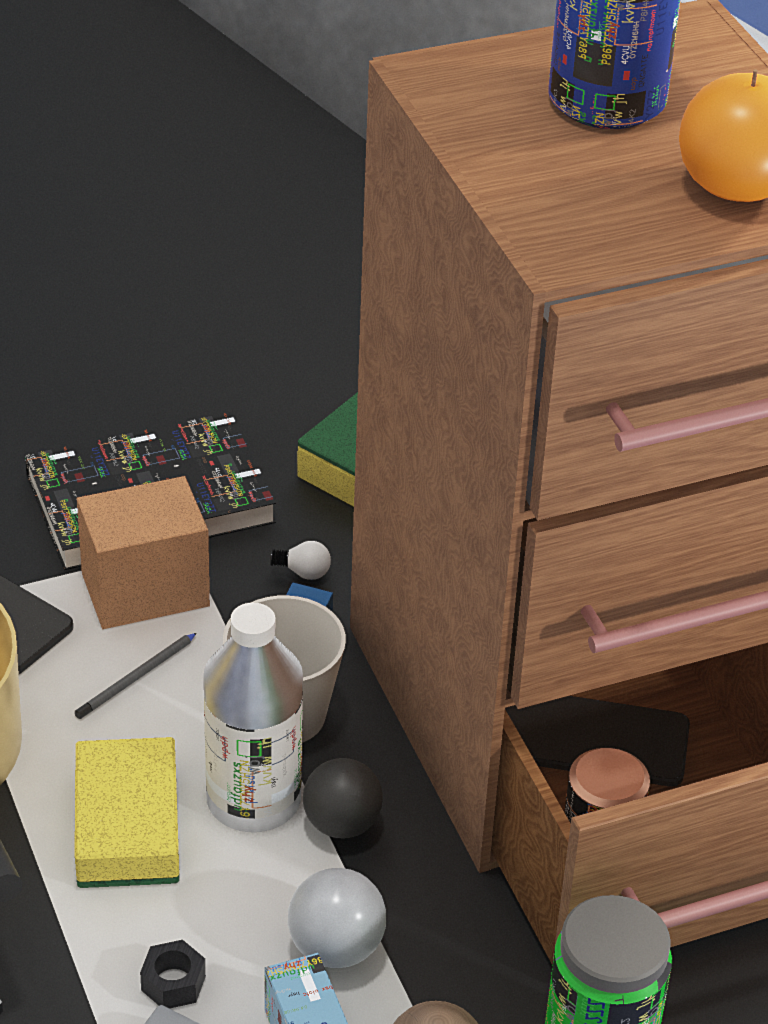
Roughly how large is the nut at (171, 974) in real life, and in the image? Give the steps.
Physical size ≈ 4.5 cm
Endpoints: (161, 1004), (184, 941)
Apparent size = √((184 - 161)² + (1004 - 941)²) = 67 px
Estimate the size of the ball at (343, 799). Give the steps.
Physical size ≈ 5.5 cm
Endpoints: (343, 758), (343, 837)
Apparent size = 837 - 758 = 79 px
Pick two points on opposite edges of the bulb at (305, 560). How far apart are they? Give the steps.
Physical size ≈ 4.8 cm
Endpoints: (270, 560), (330, 560)
Apparent size = 330 - 270 = 60 px
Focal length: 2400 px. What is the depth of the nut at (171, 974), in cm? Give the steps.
Distance from the camera = focal length × physical size / apparent size = 2400 × 4.5 / 67 = 161.2 cm
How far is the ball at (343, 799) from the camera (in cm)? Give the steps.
Distance from the camera = focal length × physical size / apparent size = 2400 × 5.5 / 79 = 167.1 cm
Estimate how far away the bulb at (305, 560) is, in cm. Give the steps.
Distance from the camera = focal length × physical size / apparent size = 2400 × 4.8 / 60 = 192.0 cm
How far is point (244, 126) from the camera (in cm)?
238.4
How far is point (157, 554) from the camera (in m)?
1.822
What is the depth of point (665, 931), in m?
1.485
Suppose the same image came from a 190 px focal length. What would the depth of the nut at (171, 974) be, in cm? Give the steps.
Distance from the camera = focal length × physical size / apparent size = 190 × 4.5 / 67 = 12.8 cm
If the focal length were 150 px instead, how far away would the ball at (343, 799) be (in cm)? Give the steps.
Distance from the camera = focal length × physical size / apparent size = 150 × 5.5 / 79 = 10.4 cm
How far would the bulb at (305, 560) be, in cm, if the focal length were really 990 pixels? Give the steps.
Distance from the camera = focal length × physical size / apparent size = 990 × 4.8 / 60 = 79.2 cm
